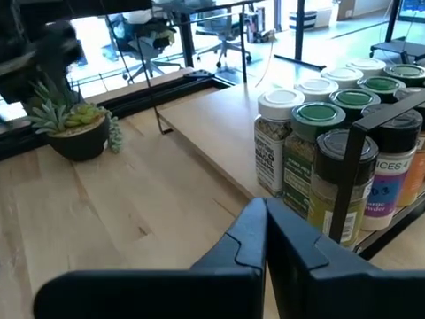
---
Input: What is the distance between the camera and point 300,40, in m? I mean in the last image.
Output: 3.027
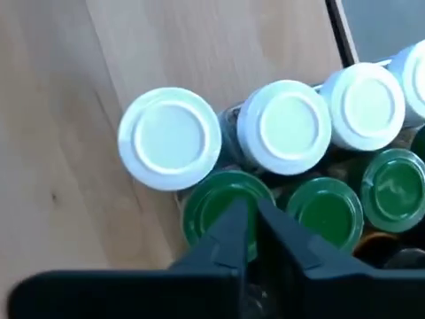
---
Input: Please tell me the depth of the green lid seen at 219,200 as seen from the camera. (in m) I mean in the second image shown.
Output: 0.131
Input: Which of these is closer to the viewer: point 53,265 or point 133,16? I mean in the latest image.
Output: point 133,16
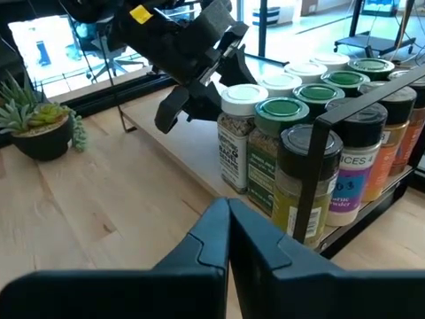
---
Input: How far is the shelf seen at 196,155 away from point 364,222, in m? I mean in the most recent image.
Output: 0.214
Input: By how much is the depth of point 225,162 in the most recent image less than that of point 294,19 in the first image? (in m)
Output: 3.533
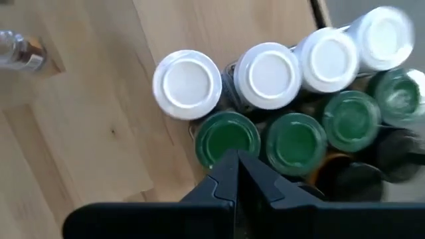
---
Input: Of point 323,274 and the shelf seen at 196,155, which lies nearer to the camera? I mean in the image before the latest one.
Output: point 323,274
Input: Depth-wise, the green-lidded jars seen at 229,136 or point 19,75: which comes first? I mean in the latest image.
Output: green-lidded jars seen at 229,136
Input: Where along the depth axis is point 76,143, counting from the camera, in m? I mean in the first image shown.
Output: 0.475
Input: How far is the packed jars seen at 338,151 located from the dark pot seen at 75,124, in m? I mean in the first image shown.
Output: 0.416
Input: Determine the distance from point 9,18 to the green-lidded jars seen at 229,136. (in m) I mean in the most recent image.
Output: 0.309
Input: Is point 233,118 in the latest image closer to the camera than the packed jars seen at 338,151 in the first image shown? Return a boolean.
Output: true
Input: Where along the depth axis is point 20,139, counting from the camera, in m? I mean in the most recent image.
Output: 0.264
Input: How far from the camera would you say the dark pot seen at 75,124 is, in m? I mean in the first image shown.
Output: 0.473
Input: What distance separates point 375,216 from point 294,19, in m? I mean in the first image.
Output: 4.226
